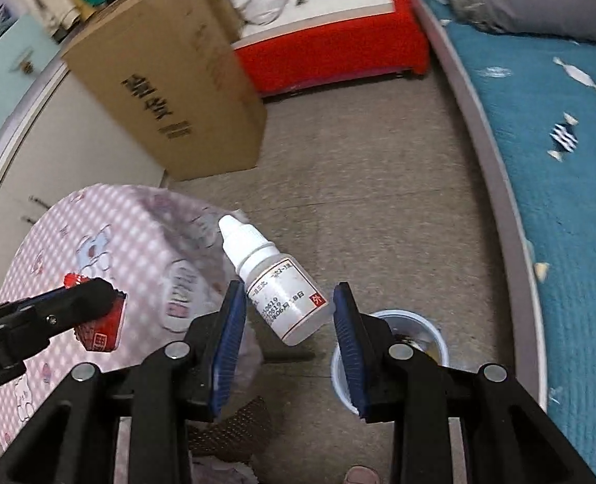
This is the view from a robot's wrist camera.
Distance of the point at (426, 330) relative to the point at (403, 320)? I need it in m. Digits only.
0.058
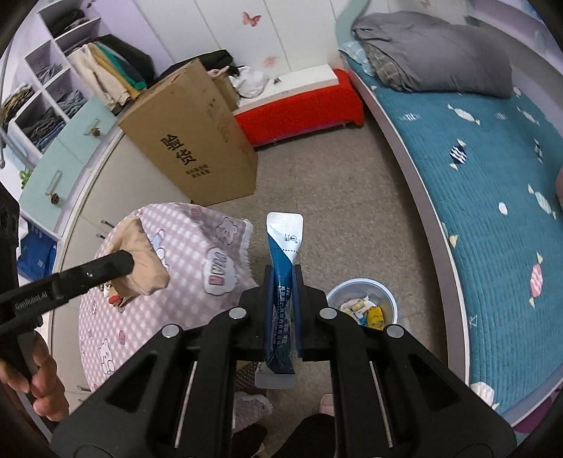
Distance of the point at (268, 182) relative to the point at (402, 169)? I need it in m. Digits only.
0.829
